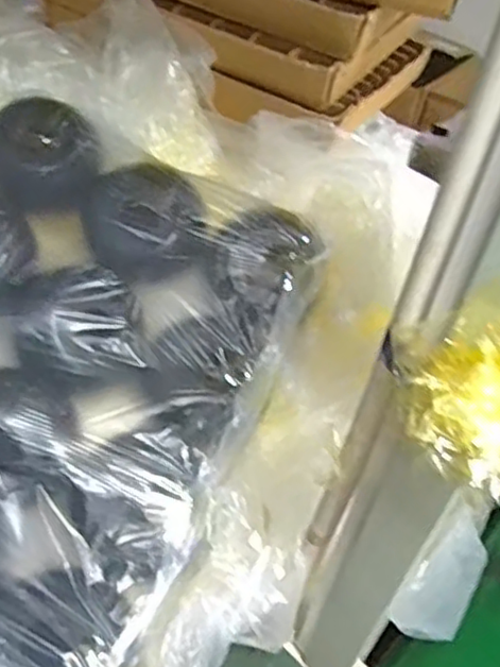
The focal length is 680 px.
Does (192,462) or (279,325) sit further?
(279,325)

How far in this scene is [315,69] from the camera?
2.565 ft

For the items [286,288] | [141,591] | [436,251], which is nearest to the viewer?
[436,251]

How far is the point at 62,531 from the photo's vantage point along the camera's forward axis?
573mm

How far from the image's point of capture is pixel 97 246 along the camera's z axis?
26.81 inches

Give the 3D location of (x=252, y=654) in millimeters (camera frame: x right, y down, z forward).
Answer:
(2, 303, 650)

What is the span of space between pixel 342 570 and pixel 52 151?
48.4 centimetres

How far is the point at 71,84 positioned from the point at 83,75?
1.7 centimetres

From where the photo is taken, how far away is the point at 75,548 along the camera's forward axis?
1.866 ft

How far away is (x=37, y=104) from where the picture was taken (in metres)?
0.70

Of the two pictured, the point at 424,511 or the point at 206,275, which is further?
the point at 206,275

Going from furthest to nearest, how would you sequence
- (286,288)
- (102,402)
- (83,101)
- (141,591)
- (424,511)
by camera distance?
(83,101) > (286,288) > (102,402) > (141,591) > (424,511)

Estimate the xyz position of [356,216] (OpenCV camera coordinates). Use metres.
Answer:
(0.115, -0.127, 0.741)

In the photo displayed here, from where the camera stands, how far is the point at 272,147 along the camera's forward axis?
2.648ft

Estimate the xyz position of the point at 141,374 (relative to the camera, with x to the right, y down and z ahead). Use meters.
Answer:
(-0.100, 0.038, 0.627)

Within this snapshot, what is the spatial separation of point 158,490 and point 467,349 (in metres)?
0.36

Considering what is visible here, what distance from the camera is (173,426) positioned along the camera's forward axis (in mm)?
611

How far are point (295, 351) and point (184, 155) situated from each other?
27.7cm

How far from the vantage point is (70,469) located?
57.4 centimetres

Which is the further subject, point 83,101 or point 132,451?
point 83,101

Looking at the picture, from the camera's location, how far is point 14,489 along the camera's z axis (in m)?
0.57

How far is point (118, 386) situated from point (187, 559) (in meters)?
0.16

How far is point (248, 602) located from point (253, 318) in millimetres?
258
